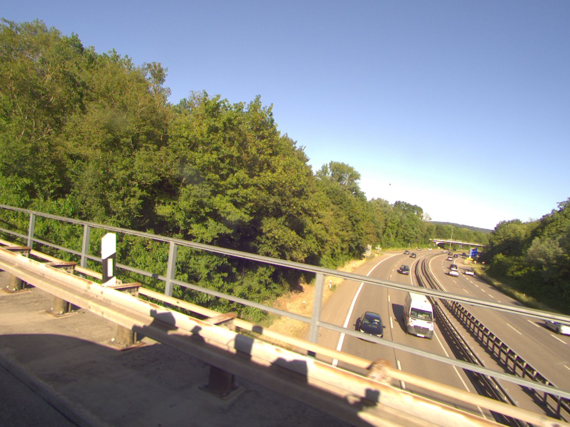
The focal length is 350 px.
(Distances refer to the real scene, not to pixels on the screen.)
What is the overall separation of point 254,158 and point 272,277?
562 inches

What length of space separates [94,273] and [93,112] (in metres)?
7.92

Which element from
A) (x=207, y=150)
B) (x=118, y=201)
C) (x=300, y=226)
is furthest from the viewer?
(x=300, y=226)

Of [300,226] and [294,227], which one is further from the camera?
[300,226]

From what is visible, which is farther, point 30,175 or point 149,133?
point 149,133

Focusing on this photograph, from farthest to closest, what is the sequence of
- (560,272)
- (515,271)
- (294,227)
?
1. (515,271)
2. (560,272)
3. (294,227)

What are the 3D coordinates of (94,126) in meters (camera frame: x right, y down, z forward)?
(-9.11, -3.99, 16.54)

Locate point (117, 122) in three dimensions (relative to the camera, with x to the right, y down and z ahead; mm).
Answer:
(-8270, -4297, 17108)

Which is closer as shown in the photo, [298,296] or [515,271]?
[298,296]

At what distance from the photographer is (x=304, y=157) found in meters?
40.3

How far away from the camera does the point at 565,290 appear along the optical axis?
2090 inches

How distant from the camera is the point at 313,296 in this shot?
38.3 metres

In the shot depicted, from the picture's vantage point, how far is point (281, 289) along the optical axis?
3333 cm

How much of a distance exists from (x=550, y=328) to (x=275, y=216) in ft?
107

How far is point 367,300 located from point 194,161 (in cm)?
2900

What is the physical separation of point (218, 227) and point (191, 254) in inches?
115

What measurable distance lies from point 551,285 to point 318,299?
46.2 meters

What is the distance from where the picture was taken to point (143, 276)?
14.1 meters

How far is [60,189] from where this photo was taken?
1901 centimetres

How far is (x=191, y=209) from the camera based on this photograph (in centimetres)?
1721

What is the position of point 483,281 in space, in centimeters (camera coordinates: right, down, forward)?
(4326, 1446, 7827)

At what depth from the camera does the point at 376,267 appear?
7701 cm

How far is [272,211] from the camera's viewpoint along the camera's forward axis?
1027 inches
